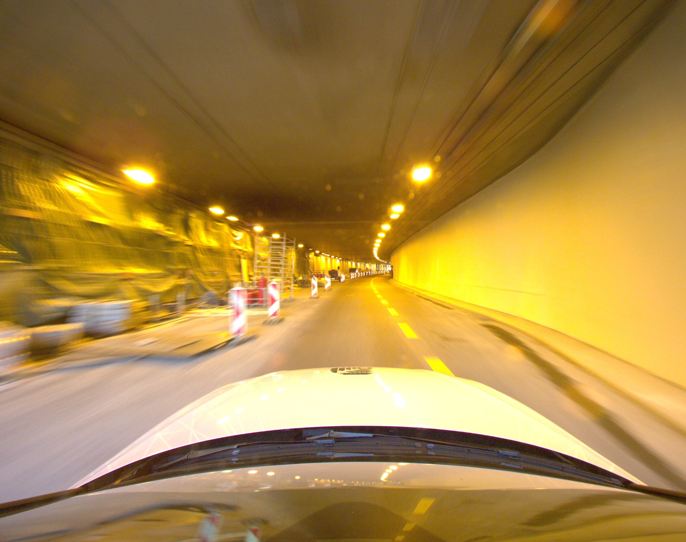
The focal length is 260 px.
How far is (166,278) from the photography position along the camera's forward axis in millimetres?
9343

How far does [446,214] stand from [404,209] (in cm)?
244

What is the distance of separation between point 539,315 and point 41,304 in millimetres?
11422

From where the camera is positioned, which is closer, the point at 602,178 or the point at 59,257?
the point at 602,178

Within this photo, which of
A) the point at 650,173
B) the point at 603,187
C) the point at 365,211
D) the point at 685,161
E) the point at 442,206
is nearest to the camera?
the point at 685,161

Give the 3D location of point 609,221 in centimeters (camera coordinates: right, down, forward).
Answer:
(415, -74, 406)

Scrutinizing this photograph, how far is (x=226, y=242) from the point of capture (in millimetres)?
13965

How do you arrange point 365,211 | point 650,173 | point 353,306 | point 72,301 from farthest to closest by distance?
point 365,211 > point 353,306 > point 72,301 > point 650,173

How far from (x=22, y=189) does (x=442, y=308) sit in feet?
39.4

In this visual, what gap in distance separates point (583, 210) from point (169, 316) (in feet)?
35.7

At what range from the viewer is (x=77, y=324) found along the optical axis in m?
5.33

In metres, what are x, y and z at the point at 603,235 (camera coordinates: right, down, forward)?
(4.21, -0.55, 4.22)

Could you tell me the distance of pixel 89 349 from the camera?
4.79m

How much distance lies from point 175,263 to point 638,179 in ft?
40.8

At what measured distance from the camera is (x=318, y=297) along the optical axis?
47.9 feet

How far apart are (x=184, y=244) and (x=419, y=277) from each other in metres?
15.5

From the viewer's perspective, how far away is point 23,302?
5200 mm

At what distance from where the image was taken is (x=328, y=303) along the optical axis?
12069mm

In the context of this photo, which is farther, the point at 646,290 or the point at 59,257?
the point at 59,257

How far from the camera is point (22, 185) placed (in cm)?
538

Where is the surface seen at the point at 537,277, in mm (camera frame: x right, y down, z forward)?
(4904, 199, 6628)

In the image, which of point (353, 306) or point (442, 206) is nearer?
point (353, 306)

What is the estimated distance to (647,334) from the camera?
3.42 meters
